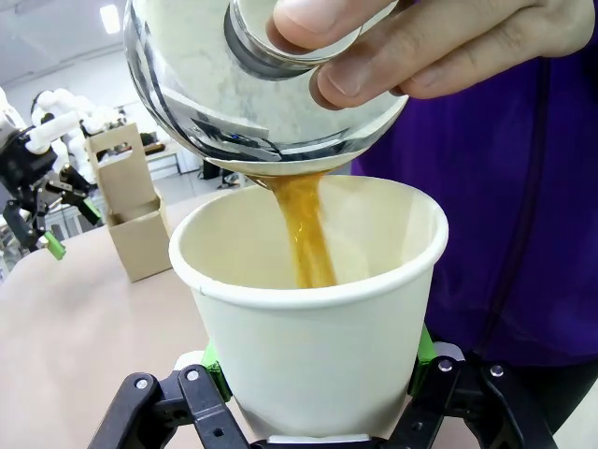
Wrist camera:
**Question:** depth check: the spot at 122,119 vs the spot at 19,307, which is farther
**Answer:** The spot at 122,119

